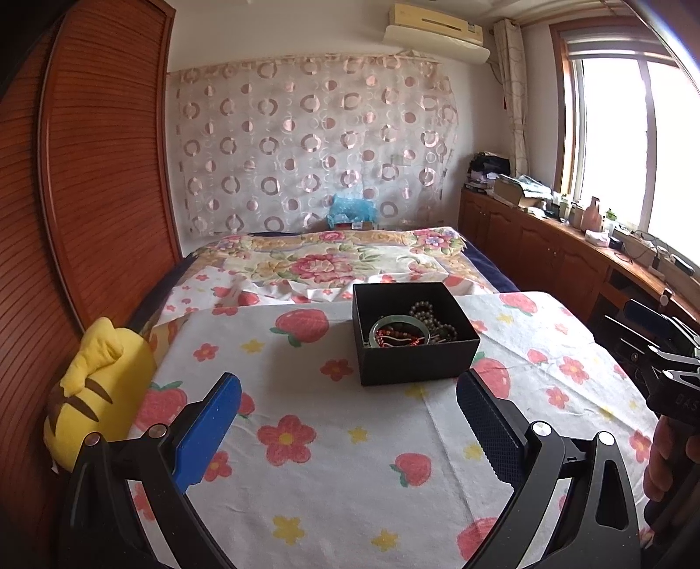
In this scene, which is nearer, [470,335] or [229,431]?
[229,431]

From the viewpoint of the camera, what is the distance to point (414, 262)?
4.040 ft

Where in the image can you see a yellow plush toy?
(96, 394)

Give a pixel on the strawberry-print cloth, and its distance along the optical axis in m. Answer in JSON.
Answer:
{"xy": [328, 438], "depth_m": 0.227}

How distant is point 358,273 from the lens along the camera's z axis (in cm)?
111.4

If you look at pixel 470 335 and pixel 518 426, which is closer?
pixel 518 426

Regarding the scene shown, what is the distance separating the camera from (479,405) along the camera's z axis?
86 mm

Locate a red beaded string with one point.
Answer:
(397,335)

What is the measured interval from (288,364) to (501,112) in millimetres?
2689

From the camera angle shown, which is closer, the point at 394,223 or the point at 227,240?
the point at 227,240

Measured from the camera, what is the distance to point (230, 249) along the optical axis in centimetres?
126.1

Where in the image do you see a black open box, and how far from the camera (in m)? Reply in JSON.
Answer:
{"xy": [416, 355], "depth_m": 0.261}

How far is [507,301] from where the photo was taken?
427 millimetres

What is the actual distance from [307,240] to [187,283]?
69.8cm

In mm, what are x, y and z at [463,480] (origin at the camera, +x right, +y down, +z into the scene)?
(101, 161, 181)

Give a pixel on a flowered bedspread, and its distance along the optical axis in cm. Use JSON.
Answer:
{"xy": [333, 263], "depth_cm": 122.3}

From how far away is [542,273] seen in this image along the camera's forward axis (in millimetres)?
1324

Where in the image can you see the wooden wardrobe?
(88,197)

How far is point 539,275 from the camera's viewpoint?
135.3 centimetres

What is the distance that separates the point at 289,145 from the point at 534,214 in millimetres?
1799

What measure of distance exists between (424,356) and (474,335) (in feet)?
0.211

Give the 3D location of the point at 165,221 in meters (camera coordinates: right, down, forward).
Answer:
(-0.868, -0.357, 1.014)

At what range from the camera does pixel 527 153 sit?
160.1 centimetres
